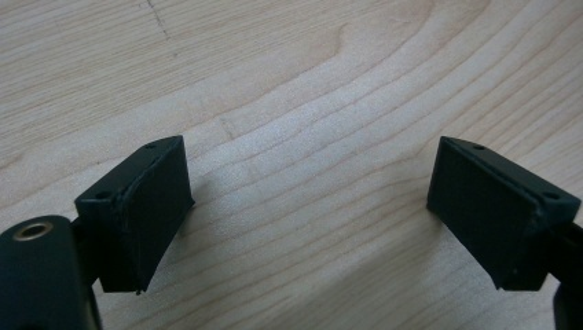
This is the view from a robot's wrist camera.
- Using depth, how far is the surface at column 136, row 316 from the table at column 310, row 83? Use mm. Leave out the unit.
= 103
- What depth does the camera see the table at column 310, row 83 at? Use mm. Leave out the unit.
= 124
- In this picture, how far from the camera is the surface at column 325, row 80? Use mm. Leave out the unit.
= 125
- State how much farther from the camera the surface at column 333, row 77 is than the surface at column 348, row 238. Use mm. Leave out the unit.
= 26
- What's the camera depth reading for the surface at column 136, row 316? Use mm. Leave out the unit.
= 90
